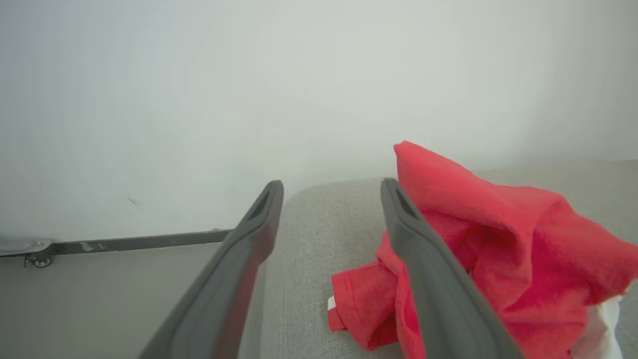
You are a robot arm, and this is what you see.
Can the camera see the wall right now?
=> yep
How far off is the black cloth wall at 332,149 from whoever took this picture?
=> This photo doesn't show any black cloth wall.
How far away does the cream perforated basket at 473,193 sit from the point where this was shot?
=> This image doesn't seem to have a cream perforated basket in it.
